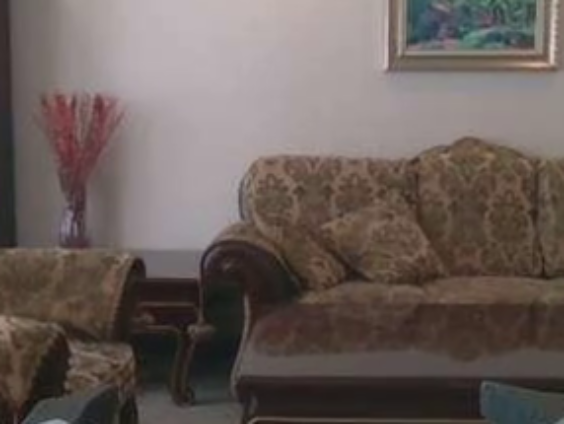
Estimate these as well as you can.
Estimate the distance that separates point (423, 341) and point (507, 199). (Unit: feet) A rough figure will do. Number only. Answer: 5
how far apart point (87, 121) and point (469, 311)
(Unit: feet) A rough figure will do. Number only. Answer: 7
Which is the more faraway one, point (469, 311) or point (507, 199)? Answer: point (507, 199)
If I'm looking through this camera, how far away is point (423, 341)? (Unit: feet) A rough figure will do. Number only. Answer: 7
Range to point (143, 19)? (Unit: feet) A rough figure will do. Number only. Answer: 13
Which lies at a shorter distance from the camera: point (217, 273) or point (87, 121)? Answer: point (217, 273)
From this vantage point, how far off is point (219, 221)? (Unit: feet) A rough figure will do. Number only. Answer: 13
